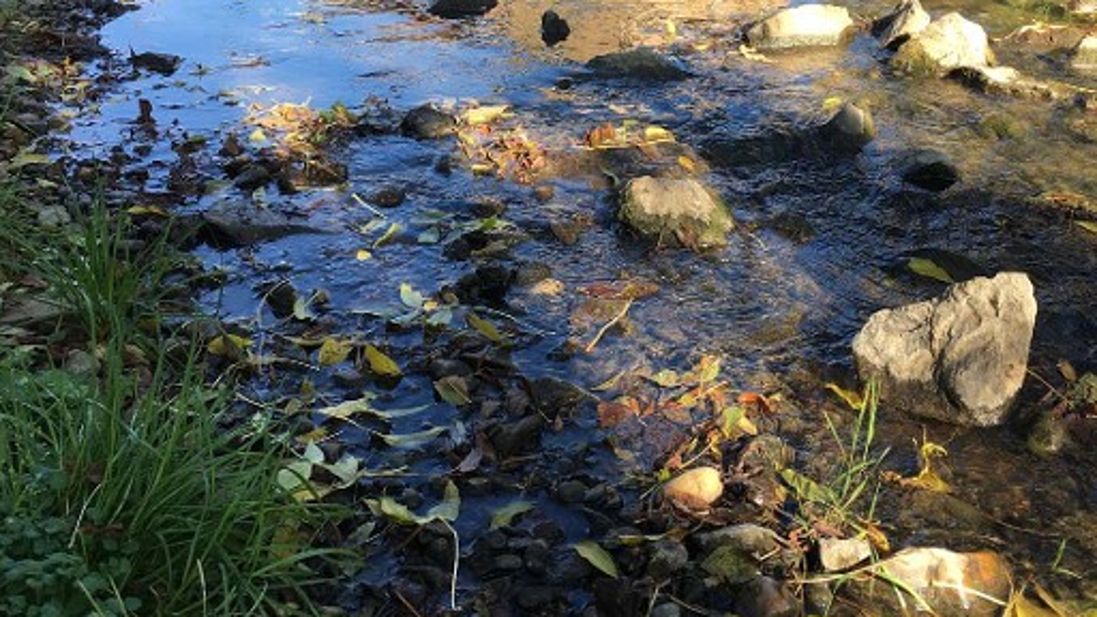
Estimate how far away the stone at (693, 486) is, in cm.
296.1
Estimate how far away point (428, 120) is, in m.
5.289
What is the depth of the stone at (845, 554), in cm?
274.0
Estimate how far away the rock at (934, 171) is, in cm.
482.4
